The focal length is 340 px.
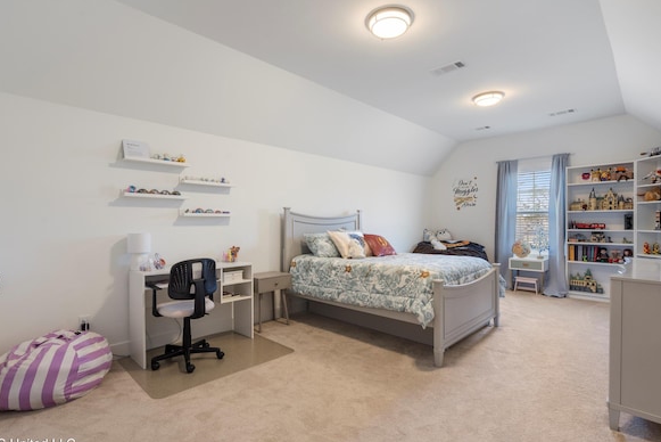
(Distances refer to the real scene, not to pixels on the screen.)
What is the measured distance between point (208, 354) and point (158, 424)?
1142 millimetres

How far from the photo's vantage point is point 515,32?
2.85m

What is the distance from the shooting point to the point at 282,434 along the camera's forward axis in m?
2.02

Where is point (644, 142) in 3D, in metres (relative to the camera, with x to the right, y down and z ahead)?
(4.62, -1.15, 4.89)

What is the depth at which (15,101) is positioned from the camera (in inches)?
109

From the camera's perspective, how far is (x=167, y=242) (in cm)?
355

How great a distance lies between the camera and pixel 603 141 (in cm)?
525

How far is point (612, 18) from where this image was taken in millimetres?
2531

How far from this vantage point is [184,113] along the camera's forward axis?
139 inches

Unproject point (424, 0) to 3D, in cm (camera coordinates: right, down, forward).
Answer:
(68, -158, 245)

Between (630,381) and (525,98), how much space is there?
3601 mm

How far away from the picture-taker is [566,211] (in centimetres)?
547

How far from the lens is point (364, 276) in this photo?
139 inches

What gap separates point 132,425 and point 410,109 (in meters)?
4.58

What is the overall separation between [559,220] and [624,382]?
423 centimetres

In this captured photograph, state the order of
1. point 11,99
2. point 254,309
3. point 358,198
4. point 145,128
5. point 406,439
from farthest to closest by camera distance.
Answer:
point 358,198, point 254,309, point 145,128, point 11,99, point 406,439

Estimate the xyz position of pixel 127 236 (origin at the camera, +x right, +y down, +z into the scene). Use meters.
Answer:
(-1.85, 0.14, 3.19)

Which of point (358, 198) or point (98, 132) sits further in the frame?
point (358, 198)

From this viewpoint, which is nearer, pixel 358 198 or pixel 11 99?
pixel 11 99

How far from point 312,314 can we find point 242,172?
2.06 meters

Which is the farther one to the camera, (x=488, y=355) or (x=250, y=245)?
(x=250, y=245)

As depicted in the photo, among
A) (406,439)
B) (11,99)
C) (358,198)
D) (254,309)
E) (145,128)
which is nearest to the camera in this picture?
(406,439)

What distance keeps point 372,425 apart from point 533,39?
3340 mm
